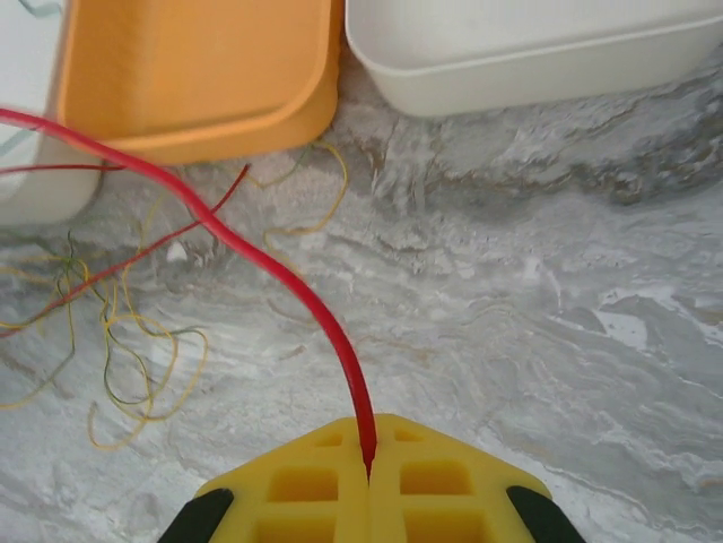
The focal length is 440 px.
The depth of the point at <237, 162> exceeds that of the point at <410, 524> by 340 millimeters.
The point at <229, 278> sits 378 millimeters from the camera.
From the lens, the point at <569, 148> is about 320 millimeters away.
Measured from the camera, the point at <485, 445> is 298 millimeters away.
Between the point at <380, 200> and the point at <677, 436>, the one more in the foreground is the point at <677, 436>.
